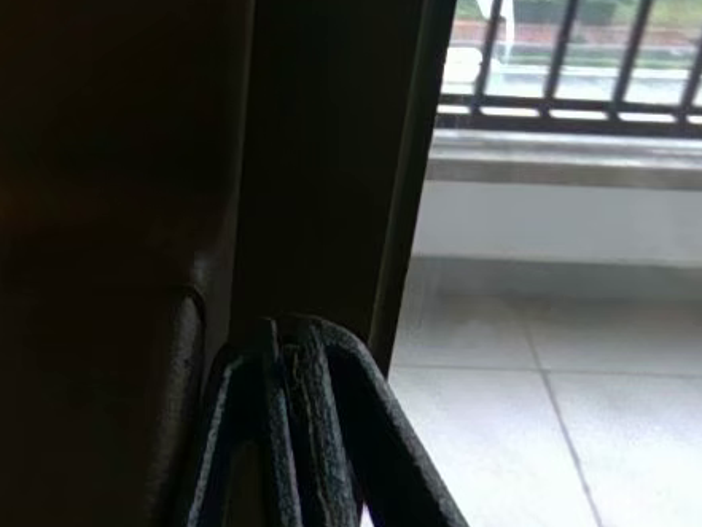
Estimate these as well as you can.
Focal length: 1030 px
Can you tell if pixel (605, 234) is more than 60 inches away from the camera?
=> yes
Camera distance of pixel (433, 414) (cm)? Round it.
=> Roughly 174 centimeters.
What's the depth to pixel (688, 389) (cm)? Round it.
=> I'd say 188 centimeters.
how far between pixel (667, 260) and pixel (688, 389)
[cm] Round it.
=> I'd say 31 centimeters.
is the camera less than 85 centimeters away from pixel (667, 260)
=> no
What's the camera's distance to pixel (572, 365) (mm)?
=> That's 1886 millimeters.
